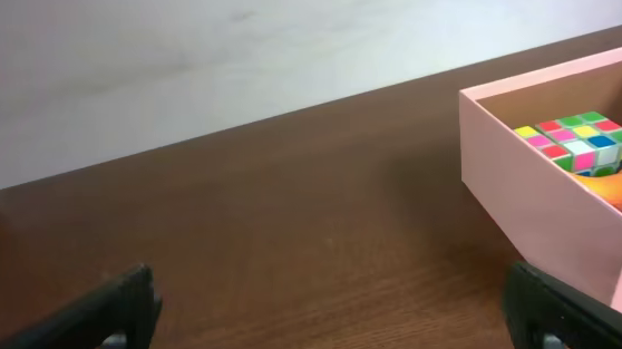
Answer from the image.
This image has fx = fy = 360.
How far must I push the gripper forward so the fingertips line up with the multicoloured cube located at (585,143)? about 7.8 in
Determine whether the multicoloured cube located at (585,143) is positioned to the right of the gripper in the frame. yes
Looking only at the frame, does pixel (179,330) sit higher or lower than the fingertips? lower
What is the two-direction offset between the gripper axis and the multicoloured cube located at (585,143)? right by 8.2 in, down by 1.9 in
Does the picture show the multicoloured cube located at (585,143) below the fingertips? no
